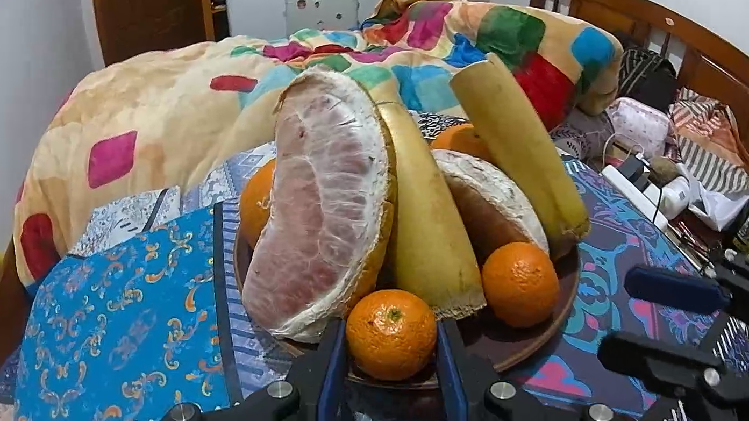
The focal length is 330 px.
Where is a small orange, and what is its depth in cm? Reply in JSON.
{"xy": [390, 330], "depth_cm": 10.6}
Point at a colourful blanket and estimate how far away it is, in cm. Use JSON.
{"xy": [151, 121], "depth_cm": 36.4}
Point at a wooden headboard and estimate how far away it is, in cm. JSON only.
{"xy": [623, 7], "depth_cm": 81.1}
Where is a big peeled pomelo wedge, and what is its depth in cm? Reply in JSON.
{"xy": [318, 255], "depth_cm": 11.4}
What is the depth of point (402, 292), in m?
0.117
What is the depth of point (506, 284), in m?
0.125
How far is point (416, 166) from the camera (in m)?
0.139
